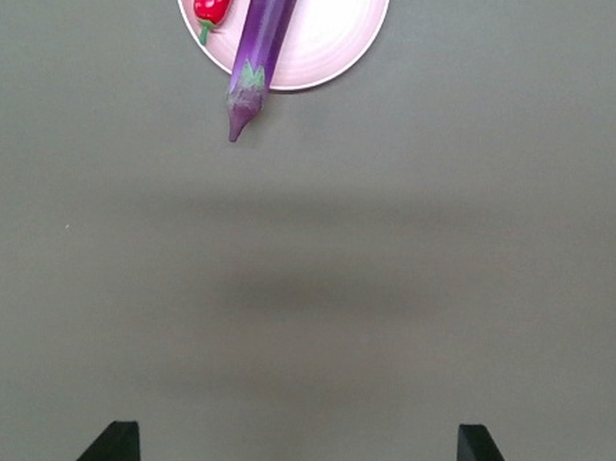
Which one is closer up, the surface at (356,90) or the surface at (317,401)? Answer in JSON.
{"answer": "surface at (356,90)"}
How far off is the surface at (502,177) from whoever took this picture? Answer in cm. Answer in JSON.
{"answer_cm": 55.4}
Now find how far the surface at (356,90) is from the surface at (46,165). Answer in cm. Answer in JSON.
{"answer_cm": 32.9}
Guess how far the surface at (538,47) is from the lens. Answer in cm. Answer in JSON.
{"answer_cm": 51.9}
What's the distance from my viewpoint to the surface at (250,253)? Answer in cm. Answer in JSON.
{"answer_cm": 58.5}
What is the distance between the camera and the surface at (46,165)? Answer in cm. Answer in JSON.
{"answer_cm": 56.9}
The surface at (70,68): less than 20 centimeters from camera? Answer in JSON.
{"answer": false}
